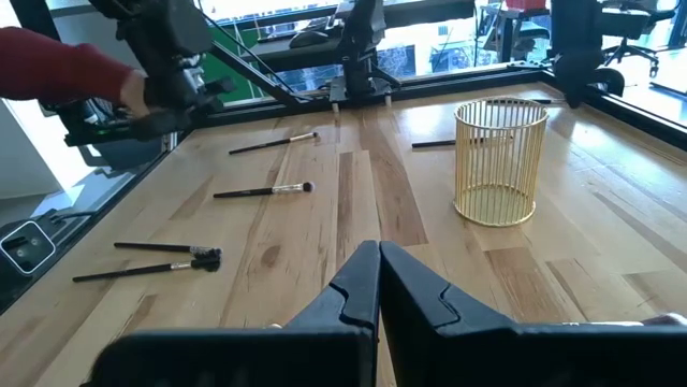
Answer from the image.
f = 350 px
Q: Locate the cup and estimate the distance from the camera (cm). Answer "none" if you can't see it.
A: (497,161), 30 cm
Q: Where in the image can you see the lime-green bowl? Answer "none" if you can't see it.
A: none
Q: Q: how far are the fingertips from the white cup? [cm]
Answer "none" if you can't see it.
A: none
